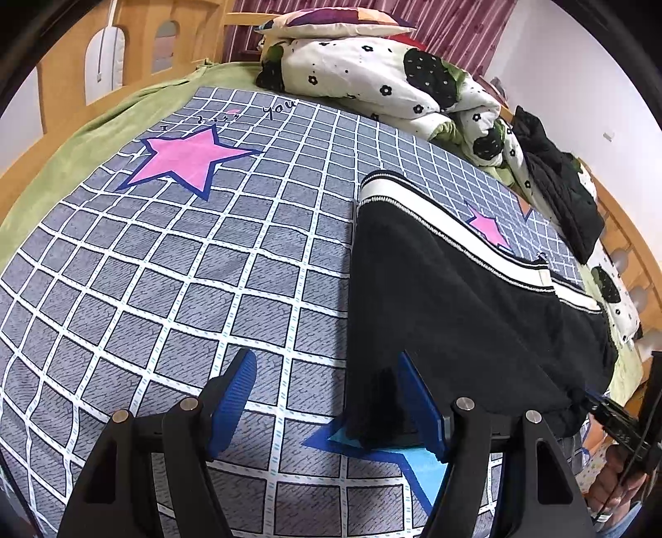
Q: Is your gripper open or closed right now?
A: The gripper is open.
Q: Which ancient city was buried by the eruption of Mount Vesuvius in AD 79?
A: Pompeii was buried by that eruption.
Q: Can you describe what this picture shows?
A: Two black gripper fingers with blue pads reach toward a black garment with a white-striped band, lying on a grey checked bed cover with star patterns, with a spotted duvet and a pillow piled at the far end.
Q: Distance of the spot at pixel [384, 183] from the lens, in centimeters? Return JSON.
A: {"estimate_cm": 23.1}
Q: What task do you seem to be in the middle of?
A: Folding a garment on a bed
